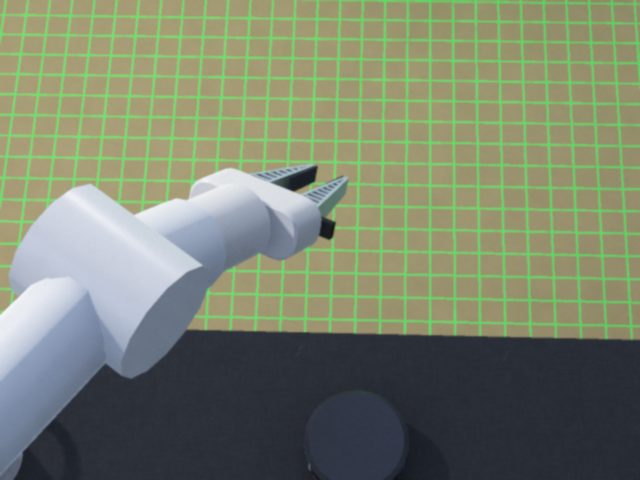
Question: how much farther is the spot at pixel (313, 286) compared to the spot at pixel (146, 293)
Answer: approximately 138.1 centimetres

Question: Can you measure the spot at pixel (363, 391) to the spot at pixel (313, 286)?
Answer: approximately 97.3 centimetres

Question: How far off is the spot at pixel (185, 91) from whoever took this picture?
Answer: approximately 219.5 centimetres

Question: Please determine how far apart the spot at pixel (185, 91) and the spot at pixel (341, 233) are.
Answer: approximately 36.4 centimetres

